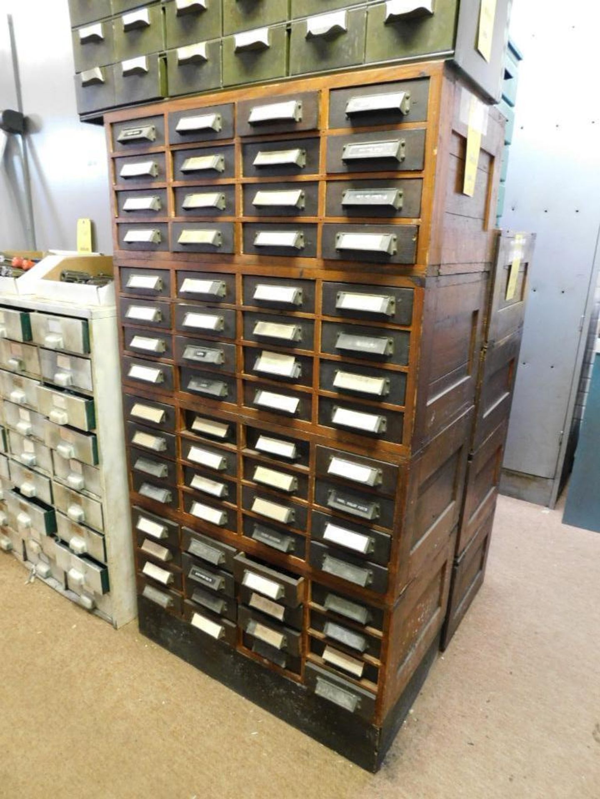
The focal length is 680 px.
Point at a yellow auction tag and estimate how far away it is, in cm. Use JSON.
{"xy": [514, 266], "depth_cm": 146.0}
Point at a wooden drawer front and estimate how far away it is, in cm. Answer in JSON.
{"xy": [377, 152], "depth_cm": 97.8}
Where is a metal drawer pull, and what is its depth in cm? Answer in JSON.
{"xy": [378, 103], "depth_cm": 96.2}
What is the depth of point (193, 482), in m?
1.373
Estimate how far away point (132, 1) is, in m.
1.204
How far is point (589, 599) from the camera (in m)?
1.823
